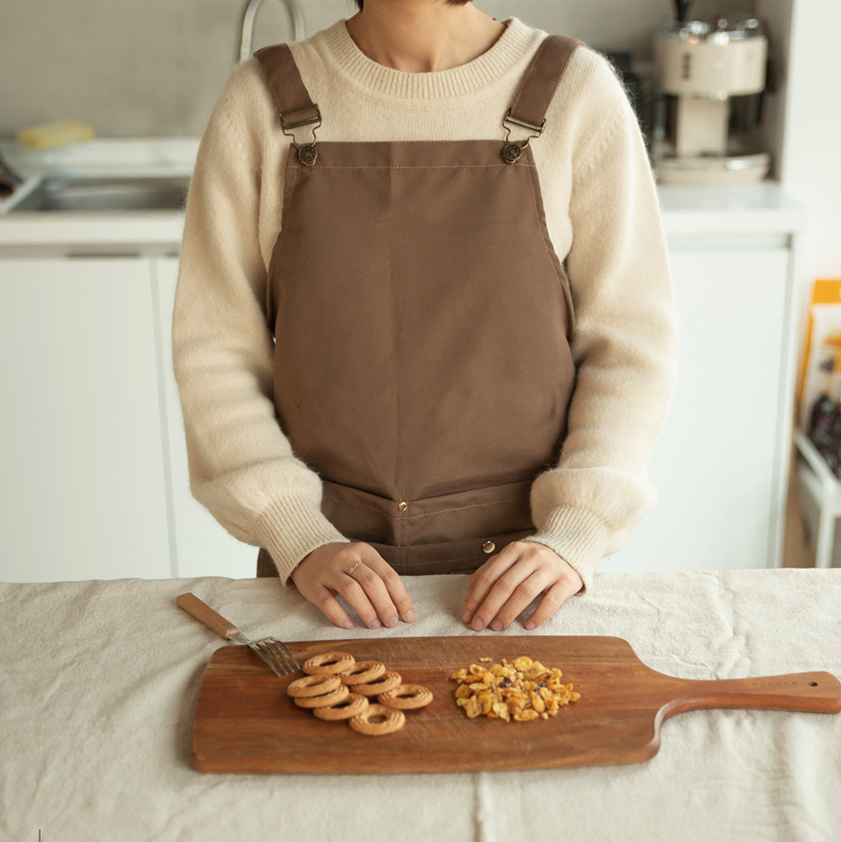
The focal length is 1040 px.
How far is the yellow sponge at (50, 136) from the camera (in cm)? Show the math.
Endpoints: (19, 142), (90, 126)
Actual span ≈ 16.6 cm
Span in pixels = sqrt((90 - 19)^2 + (142 - 126)^2) = 73 px
Depth = focal length * actual span / span in pixels = 1040 * 16.6 / 73 = 236.5 cm
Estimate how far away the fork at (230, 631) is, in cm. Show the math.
Endpoints: (183, 593), (296, 671)
Actual span ≈ 12.1 cm
Span in pixels = sqrt((296 - 183)^2 + (671 - 593)^2) = 137 px
Depth = focal length * actual span / span in pixels = 1040 * 12.1 / 137 = 91.9 cm
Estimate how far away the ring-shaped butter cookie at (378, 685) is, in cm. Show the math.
Endpoints: (352, 692), (398, 674)
Actual span ≈ 4.0 cm
Span in pixels = sqrt((398 - 352)^2 + (692 - 674)^2) = 49 px
Depth = focal length * actual span / span in pixels = 1040 * 4.0 / 49 = 84.9 cm
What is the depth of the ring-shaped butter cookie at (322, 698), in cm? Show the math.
Endpoints: (297, 705), (349, 691)
Actual span ≈ 4.2 cm
Span in pixels = sqrt((349 - 297)^2 + (705 - 691)^2) = 54 px
Depth = focal length * actual span / span in pixels = 1040 * 4.2 / 54 = 80.9 cm
